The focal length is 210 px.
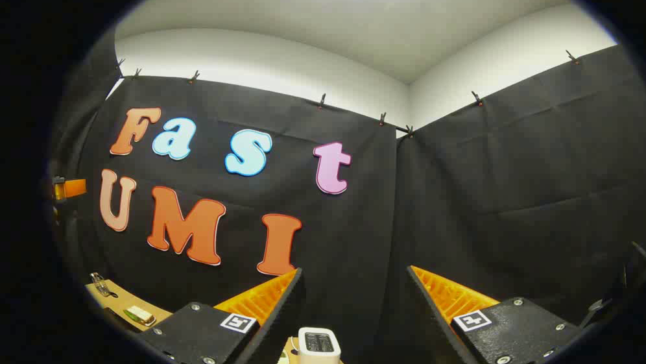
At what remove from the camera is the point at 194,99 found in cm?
80.2

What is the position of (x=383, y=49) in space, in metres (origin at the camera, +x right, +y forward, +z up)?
(0.492, 1.452, 1.361)

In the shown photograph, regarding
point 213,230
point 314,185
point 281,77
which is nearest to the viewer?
point 213,230

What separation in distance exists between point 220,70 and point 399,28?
4.979ft

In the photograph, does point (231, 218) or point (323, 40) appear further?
point (323, 40)

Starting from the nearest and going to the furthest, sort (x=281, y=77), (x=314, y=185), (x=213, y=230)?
(x=213, y=230) → (x=314, y=185) → (x=281, y=77)

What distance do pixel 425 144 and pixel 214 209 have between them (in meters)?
1.00

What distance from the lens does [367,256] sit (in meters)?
0.85

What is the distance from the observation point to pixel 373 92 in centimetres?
171.1

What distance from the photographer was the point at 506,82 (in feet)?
2.26

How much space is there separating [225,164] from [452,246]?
94.4cm

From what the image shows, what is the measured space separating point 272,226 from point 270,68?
1.46 metres

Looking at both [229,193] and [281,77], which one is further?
[281,77]

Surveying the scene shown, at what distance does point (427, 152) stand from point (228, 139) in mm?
900

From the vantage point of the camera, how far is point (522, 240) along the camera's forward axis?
0.37 meters

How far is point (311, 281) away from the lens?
31.70 inches

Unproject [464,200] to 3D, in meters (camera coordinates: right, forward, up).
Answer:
(0.510, 0.621, -0.081)

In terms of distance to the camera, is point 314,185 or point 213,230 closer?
point 213,230

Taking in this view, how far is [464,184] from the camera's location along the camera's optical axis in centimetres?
63.9

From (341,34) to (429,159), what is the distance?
4.928 ft

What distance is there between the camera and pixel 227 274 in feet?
2.37

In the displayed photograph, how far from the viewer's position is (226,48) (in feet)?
4.39

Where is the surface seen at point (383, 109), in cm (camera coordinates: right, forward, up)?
(53.2, 171.1, 75.1)
